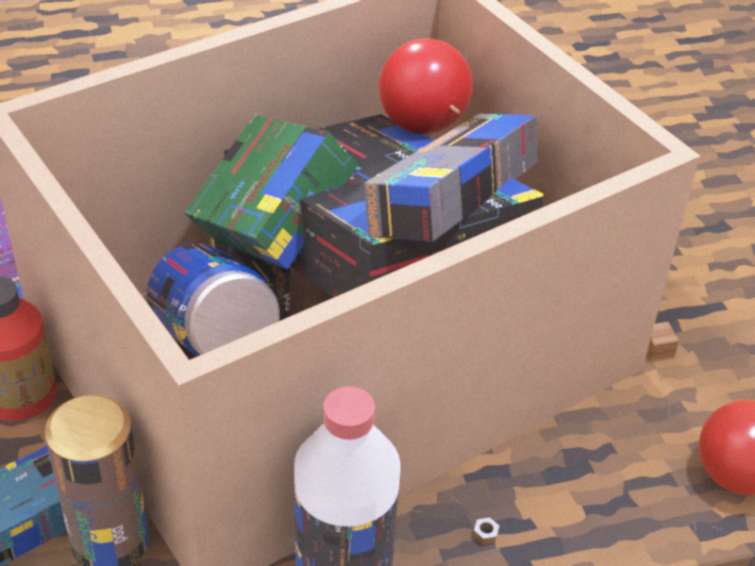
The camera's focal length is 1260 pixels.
Prompt: Range to the nut at x=486, y=525?
[a] 903 millimetres
[b] 1465 millimetres
Response: a

Prompt: Range to the block at x=662, y=342?
[a] 644 millimetres
[b] 1015 millimetres
[c] 1599 millimetres
[d] 409 millimetres
Response: b

Prompt: Range to the can at x=98, y=481?
[a] 3150 millimetres
[b] 791 millimetres
[c] 1579 millimetres
Response: b

Prompt: Range to point x=476, y=186?
[a] 1304 millimetres
[b] 588 millimetres
[c] 876 millimetres
Response: c

Prompt: Range to the box at x=449, y=177?
[a] 835 millimetres
[b] 386 millimetres
Response: a

Prompt: Range to point x=166, y=514?
[a] 852 millimetres
[b] 2698 millimetres
[c] 1516 millimetres
Response: a

Prompt: Camera distance of point x=112, y=211?
[a] 2156 millimetres
[b] 986 millimetres
[c] 206 millimetres
[d] 451 millimetres
Response: b

